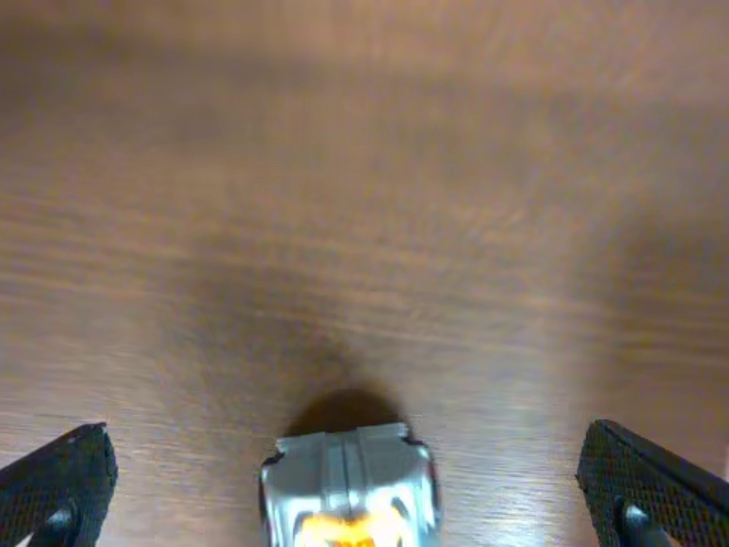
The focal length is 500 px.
estimated 3D distance, the spot at (638, 196) to the spot at (61, 520) (cm) = 21.6
estimated 3D distance, the spot at (368, 359) to the spot at (284, 177) (cm) = 8.0
estimated 3D distance, the spot at (530, 456) to the spot at (421, 69) (cm) = 16.4
depth of the spot at (638, 196) (cm) = 20.2
the spot at (284, 177) depth beyond the spot at (61, 520) (cm) = 11.4
